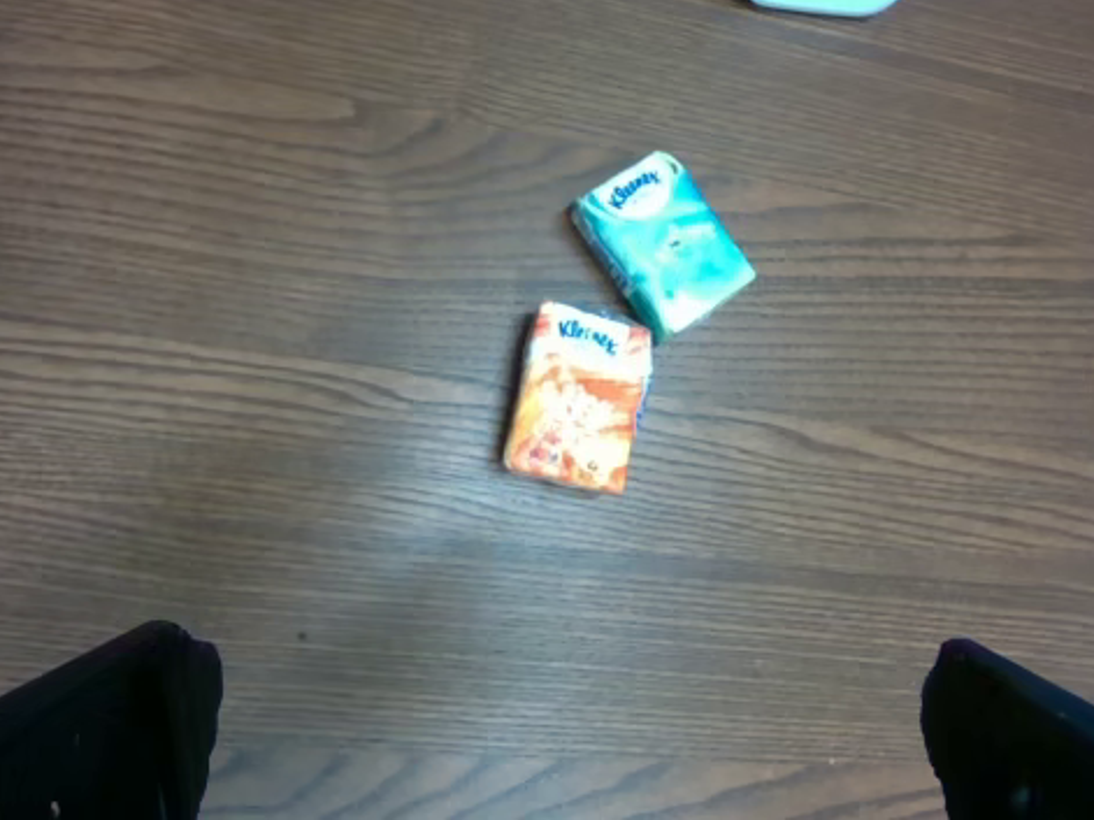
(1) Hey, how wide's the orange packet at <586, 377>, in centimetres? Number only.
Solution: 5.2
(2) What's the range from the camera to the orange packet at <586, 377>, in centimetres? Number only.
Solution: 31.9
